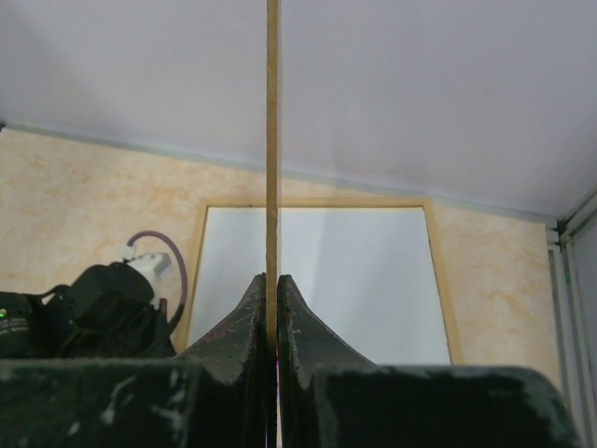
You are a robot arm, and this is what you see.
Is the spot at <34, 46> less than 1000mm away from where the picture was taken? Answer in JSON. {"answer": true}
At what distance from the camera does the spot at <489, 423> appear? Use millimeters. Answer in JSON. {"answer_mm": 31}
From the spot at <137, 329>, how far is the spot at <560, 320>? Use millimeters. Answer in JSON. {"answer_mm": 601}
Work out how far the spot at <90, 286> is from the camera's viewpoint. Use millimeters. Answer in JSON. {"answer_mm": 366}
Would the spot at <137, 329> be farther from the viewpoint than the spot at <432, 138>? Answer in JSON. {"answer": false}
